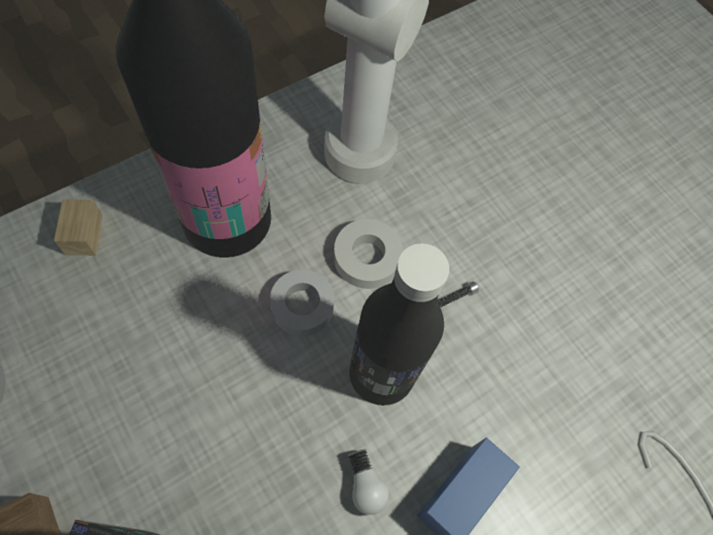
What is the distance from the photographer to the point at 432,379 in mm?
574

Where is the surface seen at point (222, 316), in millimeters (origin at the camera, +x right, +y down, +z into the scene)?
(-124, 45, 586)

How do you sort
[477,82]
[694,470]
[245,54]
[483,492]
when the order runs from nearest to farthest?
[245,54] → [483,492] → [694,470] → [477,82]

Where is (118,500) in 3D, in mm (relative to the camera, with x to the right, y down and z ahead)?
(-194, 190, 515)

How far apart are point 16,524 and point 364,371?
0.280 metres

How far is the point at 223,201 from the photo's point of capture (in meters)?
0.517

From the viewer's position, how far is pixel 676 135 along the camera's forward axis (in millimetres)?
709

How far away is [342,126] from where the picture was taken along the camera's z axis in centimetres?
61.4

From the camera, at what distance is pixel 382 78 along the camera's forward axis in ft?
1.754

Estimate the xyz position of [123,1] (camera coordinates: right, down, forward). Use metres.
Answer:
(-0.662, -0.756, 1.798)

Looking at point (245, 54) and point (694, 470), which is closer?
point (245, 54)

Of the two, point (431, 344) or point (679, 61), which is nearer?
point (431, 344)

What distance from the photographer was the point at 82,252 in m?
0.596

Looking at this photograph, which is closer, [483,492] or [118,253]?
[483,492]

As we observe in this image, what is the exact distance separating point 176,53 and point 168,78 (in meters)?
0.017

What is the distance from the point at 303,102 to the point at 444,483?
41.9 cm

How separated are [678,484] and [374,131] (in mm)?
415

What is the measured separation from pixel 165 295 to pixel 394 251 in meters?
0.219

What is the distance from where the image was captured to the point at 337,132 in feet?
2.091

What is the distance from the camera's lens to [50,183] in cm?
154.2

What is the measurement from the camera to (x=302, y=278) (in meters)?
0.586

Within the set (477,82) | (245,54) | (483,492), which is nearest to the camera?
(245,54)

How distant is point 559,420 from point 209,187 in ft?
1.194
